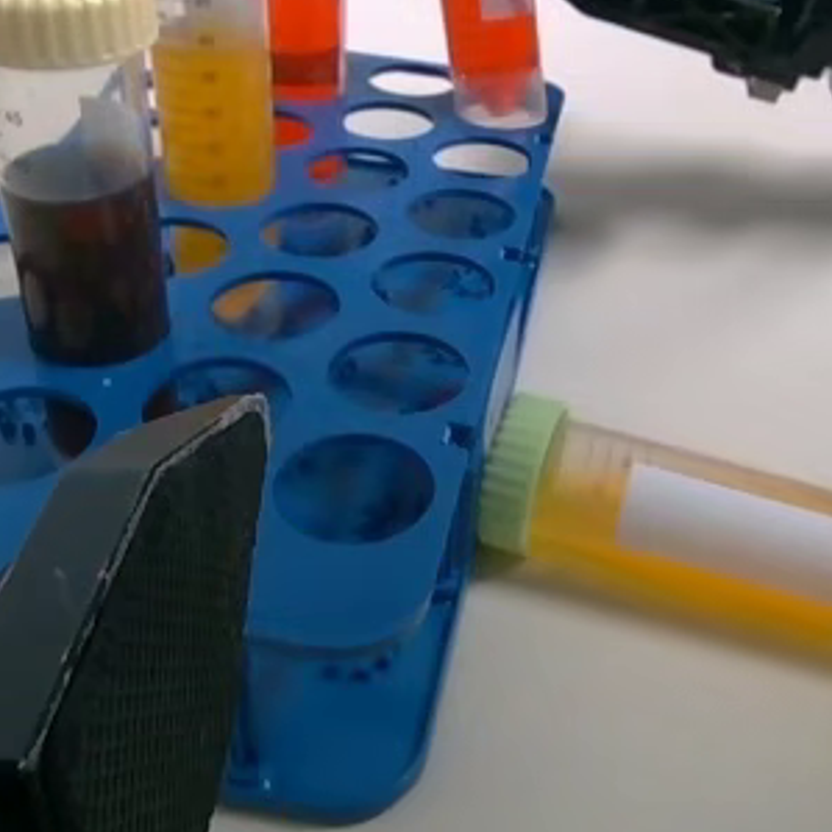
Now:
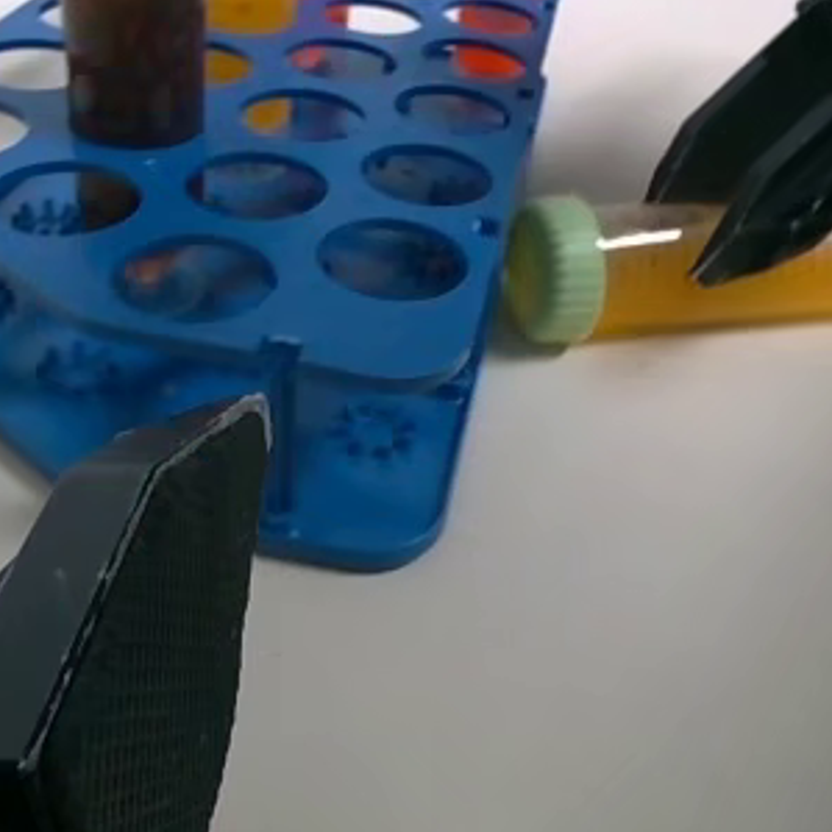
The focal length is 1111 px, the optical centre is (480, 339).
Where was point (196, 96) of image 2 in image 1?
[157, 301]
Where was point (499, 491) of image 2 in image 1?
[489, 709]
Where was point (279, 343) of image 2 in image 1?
hidden
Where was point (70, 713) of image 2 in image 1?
on the gripper
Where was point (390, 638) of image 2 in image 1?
out of view
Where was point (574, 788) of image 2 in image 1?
out of view
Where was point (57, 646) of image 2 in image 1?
on the gripper
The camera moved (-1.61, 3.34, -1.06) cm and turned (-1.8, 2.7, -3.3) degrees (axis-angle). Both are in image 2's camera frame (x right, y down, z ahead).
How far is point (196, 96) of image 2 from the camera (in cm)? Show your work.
In image 1: (157, 301)
Lens distortion: small
Without the rotation = (157, 301) rotated by (1.8, -2.7, 3.3) degrees = (103, 245)
Parallax in y = 245 - 96 = 149 px
Pixels from centre = 245 - 339 = -94 px
Depth = (focal length * move down - pixels from centre * move ahead) / parallax = (1111 * 3.34 - (-94) * (-1.06)) / 149 = (3710.74 - 99.64) / 149 = 3611.1 / 149 = 24.2 cm
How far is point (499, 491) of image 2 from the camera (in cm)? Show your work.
In image 1: (489, 709)
Lens distortion: small
Without the rotation = (489, 709) rotated by (1.8, -2.7, 3.3) degrees = (417, 669)
Parallax in y = 669 - 491 = 178 px
Pixels from centre = 669 - 339 = 330 px
Depth = (focal length * move down - pixels from centre * move ahead) / parallax = (1111 * 3.34 - 330 * (-1.06)) / 178 = (3710.74 - (-349.8)) / 178 = 4060.54 / 178 = 22.8 cm
